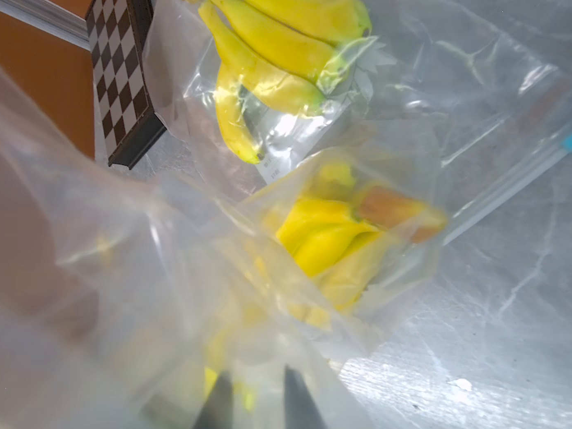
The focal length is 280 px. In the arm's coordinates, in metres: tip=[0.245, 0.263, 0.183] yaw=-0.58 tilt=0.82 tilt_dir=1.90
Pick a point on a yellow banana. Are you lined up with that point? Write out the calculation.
Yellow banana: pixel (304, 56)
Where the gripper would land if lowered vertically: (397, 295)
Gap right in the image ≈ -0.066 m
Gap up in the image ≈ 0.191 m
Image right, in the arm's axes = (cos(yaw), sin(yaw)) = (cos(-0.58), sin(-0.58)) = (0.836, -0.548)
Image up, in the arm's axes = (-sin(yaw), cos(yaw)) = (0.548, 0.836)
Move = gap right × image right + gap up × image up = -0.066 × (0.836, -0.548) + 0.191 × (0.548, 0.836) = (0.049, 0.196) m
Target = tip + move = (0.245, 0.263) + (0.049, 0.196) = (0.294, 0.459) m
Length of the move = √(0.049² + 0.196²) = 0.202 m
Lined up (within 0.02 m)? 0.202 ≥ 0.02, so no
